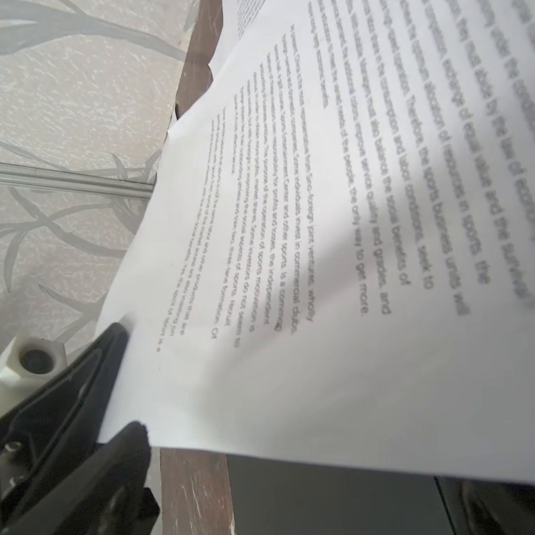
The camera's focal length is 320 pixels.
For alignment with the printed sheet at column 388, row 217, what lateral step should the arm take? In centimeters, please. right: 3.4 centimeters
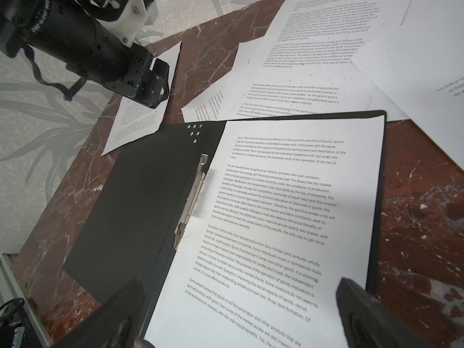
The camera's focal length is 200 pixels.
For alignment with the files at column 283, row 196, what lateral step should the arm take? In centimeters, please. right: 5.5 centimeters
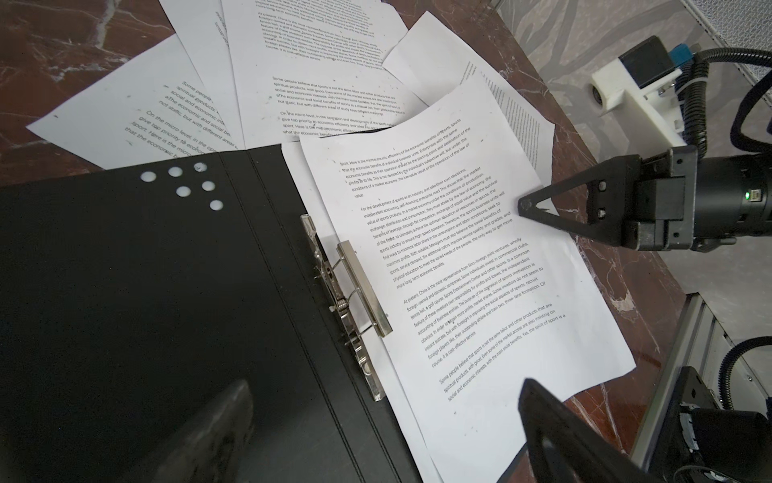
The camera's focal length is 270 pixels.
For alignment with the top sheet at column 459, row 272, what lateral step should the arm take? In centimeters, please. right: 7.5 centimeters
